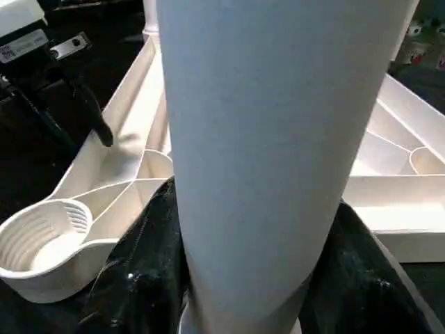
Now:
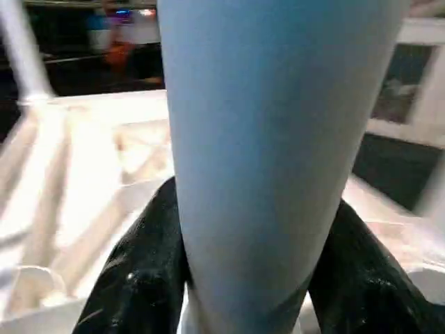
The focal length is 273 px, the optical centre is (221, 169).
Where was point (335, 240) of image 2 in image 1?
on the gripper
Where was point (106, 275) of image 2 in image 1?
on the gripper
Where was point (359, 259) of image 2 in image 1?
on the gripper
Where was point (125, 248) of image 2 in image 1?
on the gripper
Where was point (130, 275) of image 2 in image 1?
on the gripper
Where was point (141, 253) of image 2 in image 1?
on the gripper
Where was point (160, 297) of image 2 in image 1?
on the gripper
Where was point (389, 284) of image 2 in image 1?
on the gripper
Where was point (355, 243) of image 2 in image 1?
on the gripper
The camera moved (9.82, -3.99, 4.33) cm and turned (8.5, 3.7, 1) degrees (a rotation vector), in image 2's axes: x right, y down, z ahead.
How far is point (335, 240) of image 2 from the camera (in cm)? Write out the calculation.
Match in image 1: it moves with the camera, so can't triangulate
Depth ≈ 7.0 cm
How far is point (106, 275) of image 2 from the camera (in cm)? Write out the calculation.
Match in image 1: it moves with the camera, so can't triangulate
Depth ≈ 5.8 cm
